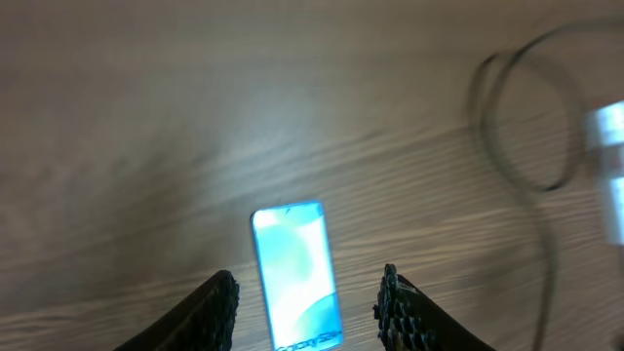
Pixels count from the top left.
the smartphone at (289, 225) side-to-side offset relative to the gripper = 2.4 centimeters to the left
fingers to the smartphone at (289, 225) forward along the tool axis = 20.3 centimeters
